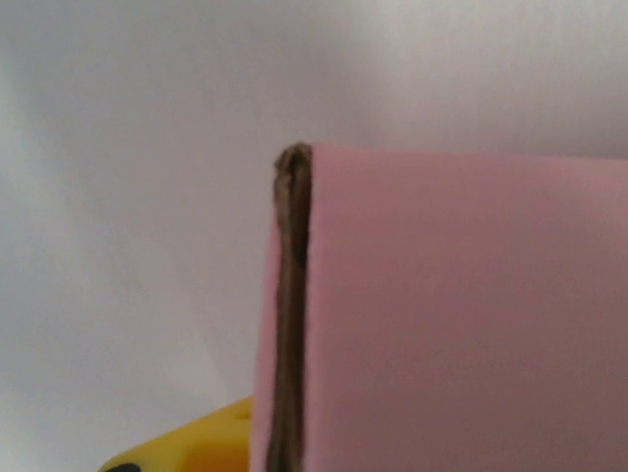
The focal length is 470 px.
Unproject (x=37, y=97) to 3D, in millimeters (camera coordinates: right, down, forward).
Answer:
(-65, -32, 107)

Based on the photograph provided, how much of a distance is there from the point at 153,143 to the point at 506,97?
0.245ft

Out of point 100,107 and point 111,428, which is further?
point 111,428

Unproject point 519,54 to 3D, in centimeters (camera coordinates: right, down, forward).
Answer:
(3.5, -3.1, 8.0)

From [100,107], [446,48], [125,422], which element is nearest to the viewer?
[446,48]

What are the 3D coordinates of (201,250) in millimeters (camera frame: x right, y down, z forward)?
(-29, 4, 121)

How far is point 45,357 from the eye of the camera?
167mm

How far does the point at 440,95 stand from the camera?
0.09 metres

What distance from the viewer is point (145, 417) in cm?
17.2

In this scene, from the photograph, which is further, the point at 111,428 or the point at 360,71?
the point at 111,428

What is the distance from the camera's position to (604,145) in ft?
0.28

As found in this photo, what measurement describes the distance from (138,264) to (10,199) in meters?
0.04

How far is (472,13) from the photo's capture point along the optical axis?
7.8 centimetres

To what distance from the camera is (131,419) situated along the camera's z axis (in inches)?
6.92

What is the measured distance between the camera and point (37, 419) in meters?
0.19

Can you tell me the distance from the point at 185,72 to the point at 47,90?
3.6 cm

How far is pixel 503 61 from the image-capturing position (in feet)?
0.27

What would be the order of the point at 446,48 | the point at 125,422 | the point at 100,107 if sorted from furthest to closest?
the point at 125,422
the point at 100,107
the point at 446,48

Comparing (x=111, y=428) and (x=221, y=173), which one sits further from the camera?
(x=111, y=428)

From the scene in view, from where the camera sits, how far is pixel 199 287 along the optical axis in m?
0.13

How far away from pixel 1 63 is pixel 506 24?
10.6 centimetres

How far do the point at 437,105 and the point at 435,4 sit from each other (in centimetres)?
1.7
